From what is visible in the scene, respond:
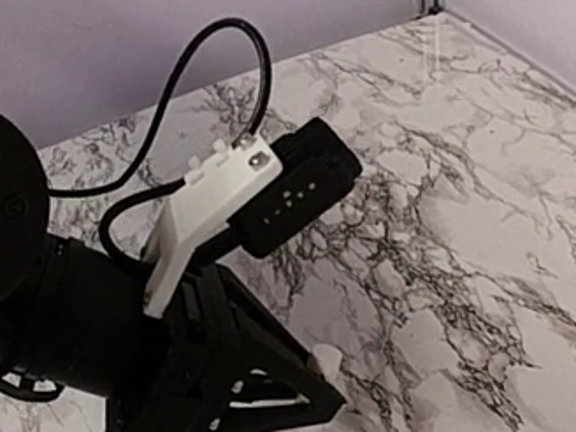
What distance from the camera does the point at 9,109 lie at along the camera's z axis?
717 mm

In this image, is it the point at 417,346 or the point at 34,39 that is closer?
the point at 417,346

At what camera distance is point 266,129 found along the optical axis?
2.180 feet

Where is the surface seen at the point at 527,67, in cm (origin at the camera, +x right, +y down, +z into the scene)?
(29.9, -18.7, 70.5)

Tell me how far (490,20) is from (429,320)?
517mm

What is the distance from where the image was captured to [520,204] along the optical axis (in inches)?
20.94

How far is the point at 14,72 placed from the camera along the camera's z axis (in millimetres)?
692

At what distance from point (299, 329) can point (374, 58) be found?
1.386 feet

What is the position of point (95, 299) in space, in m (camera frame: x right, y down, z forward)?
(-0.070, 0.030, 0.213)

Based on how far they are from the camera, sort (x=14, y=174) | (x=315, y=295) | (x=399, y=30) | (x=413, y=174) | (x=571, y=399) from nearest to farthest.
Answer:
(x=14, y=174)
(x=571, y=399)
(x=315, y=295)
(x=413, y=174)
(x=399, y=30)

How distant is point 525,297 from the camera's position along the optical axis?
45.5cm

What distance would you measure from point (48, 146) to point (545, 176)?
2.005 ft

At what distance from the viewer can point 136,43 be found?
0.745 metres

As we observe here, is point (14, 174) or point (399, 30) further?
point (399, 30)

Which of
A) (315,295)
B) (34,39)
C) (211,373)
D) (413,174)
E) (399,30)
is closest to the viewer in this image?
(211,373)

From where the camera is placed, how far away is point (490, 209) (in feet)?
1.741

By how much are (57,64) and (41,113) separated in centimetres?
7.0

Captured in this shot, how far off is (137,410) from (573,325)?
35.5cm

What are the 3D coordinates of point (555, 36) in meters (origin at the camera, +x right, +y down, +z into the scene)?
(0.330, -0.225, 0.680)

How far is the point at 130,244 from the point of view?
1.822 ft

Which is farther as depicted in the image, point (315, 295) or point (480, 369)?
point (315, 295)

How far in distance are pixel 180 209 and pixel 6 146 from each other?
8.7 cm

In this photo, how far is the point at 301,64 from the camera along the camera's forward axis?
761 millimetres
